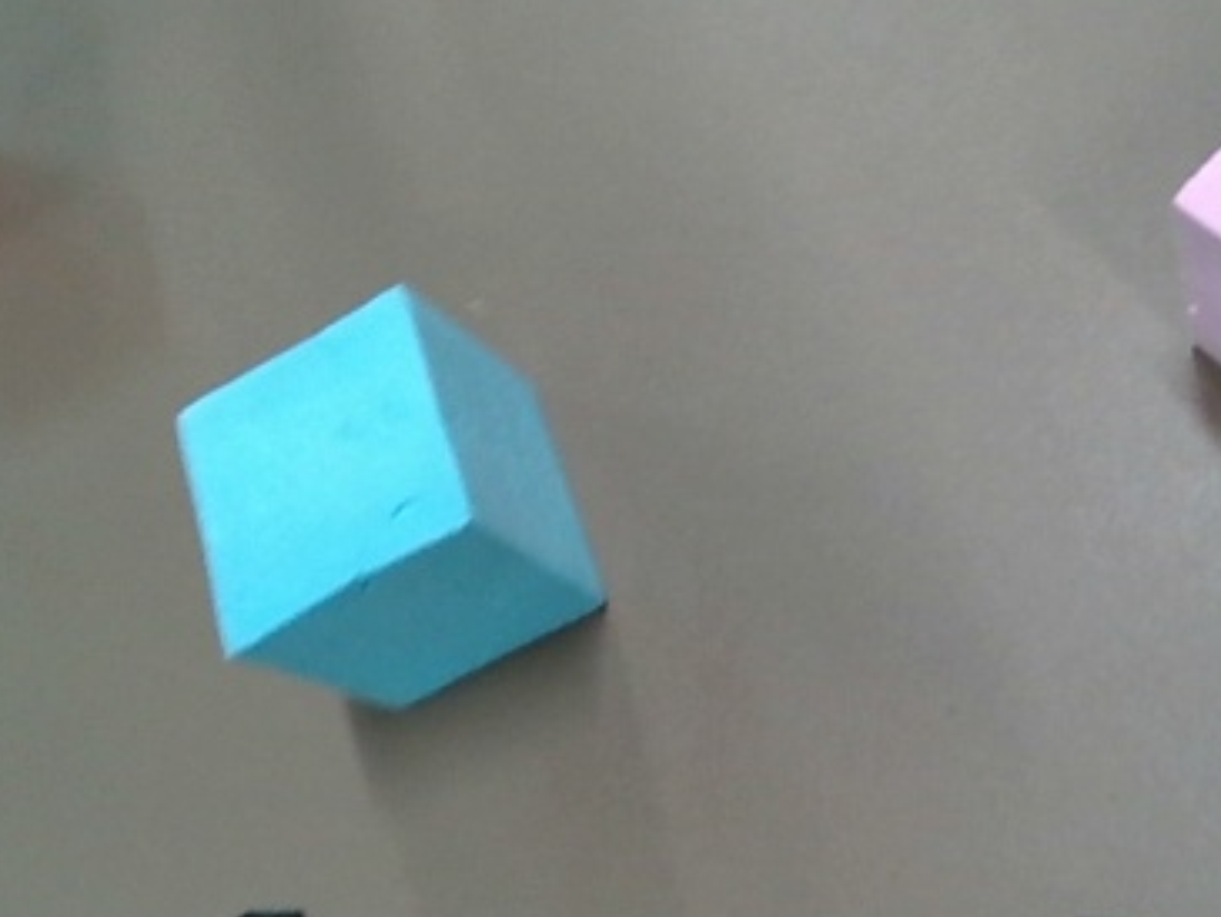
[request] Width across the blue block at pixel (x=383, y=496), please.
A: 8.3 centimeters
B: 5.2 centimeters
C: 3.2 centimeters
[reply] A
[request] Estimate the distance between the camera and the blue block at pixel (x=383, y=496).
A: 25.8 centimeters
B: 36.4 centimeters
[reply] A
